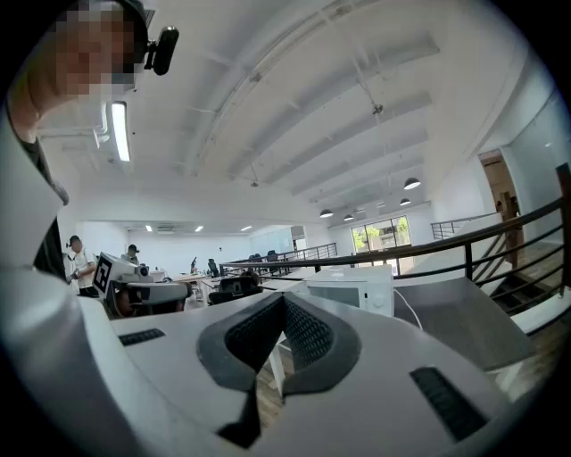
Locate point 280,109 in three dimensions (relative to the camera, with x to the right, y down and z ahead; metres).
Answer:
(-0.085, -2.315, 2.145)

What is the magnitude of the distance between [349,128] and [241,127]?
8.648 feet

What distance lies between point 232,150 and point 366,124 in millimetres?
3447

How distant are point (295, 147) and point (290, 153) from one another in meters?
0.26

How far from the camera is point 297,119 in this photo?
226.0 cm

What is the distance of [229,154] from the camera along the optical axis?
3.18 m

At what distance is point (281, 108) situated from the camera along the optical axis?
212.6cm

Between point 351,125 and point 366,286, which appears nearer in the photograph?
point 366,286

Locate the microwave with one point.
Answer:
(352, 288)

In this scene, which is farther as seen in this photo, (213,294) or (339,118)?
(339,118)

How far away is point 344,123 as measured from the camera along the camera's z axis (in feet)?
8.72

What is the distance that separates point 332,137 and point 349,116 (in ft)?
2.52

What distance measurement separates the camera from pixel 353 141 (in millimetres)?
3269

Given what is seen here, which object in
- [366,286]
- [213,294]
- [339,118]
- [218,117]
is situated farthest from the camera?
[339,118]

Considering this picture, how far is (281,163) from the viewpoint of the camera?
13.433 feet

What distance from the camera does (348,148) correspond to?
3.59 m

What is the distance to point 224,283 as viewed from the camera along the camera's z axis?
1.13m

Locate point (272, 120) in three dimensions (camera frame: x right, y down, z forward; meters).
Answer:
(-0.259, -2.248, 2.381)
